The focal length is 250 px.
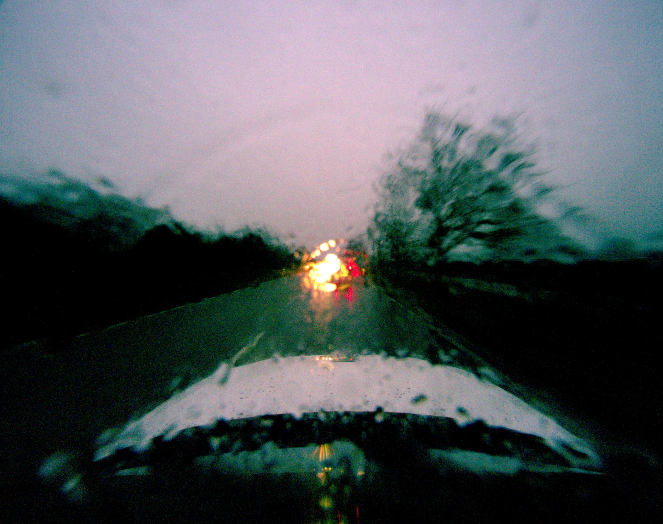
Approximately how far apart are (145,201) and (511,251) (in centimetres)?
1853

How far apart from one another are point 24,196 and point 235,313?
958 centimetres

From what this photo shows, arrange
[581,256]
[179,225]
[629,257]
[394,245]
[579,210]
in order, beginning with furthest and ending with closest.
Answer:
[394,245] → [179,225] → [579,210] → [581,256] → [629,257]

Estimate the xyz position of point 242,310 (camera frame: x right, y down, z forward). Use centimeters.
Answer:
(-293, 155, 774)

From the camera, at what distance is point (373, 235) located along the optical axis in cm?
4010

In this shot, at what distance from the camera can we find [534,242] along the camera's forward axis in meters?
9.41

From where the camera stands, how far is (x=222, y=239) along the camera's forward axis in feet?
73.4

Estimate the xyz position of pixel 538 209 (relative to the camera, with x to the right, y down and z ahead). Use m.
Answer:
(8.92, -2.22, 10.91)

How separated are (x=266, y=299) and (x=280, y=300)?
2.50 ft

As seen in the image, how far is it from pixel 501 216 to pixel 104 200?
60.8 feet

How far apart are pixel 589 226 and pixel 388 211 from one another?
20.0 m

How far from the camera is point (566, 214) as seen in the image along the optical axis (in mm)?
9958

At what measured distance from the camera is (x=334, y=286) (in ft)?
62.9

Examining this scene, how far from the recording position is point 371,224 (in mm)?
38868

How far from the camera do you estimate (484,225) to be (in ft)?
44.0

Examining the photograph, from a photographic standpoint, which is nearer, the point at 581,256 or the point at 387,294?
the point at 581,256

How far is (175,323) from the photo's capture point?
643 centimetres

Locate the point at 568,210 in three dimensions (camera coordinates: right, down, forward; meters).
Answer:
(8.88, -1.90, 9.50)

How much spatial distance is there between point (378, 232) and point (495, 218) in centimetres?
2767

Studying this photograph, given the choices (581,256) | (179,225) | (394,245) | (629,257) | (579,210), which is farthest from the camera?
(394,245)

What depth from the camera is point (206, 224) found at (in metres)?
20.1

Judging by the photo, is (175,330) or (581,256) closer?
(175,330)

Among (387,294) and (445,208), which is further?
(445,208)
